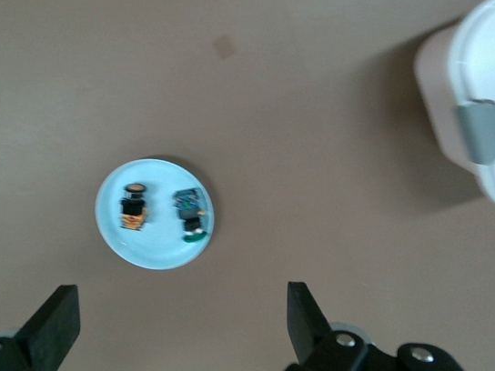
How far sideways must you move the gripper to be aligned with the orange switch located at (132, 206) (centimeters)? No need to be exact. Left 11 centimeters
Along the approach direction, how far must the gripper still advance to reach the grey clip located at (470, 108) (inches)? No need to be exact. 8 inches
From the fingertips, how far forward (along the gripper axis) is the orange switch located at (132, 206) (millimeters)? 371 millimeters
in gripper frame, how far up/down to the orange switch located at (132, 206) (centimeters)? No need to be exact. Down 5 centimeters
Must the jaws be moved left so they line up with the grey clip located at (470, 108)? Nope
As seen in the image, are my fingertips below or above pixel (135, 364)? Above
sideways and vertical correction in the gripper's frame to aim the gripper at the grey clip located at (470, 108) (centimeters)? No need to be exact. Right 27 centimeters, up 9 centimeters
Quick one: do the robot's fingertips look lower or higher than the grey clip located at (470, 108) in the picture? Lower
